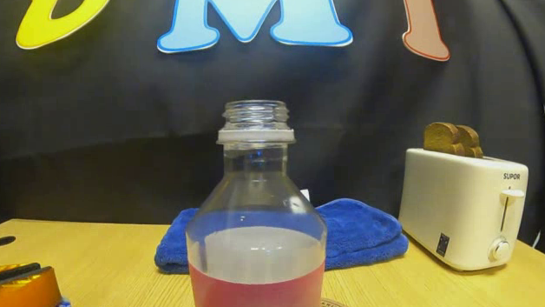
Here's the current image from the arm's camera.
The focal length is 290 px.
Can you tell if the point at [179, 36] is more than 20 cm away from the camera? (yes/no)
Answer: Yes.
Find out if the point at [387, 103] is farther than 93 cm from the camera
(yes/no)
Answer: No.
Could you estimate how far the point at [375, 78] is from the camera?
Answer: 49.0 cm.
Which one is more distant from the lens: the point at [421, 201] or the point at [404, 122]?
Answer: The point at [404, 122].
How far does the point at [313, 178] lie from the point of view of this shot?
Answer: 49.7 cm.
